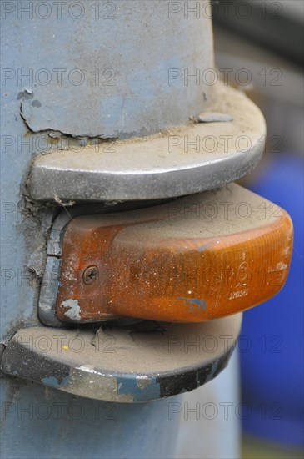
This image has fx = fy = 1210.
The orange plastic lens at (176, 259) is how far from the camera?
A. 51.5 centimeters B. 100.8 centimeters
A. 51.5 centimeters
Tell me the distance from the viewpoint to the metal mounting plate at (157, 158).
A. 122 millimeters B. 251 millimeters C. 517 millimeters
C. 517 millimeters
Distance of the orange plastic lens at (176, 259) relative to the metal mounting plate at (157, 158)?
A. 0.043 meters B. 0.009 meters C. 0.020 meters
A. 0.043 meters
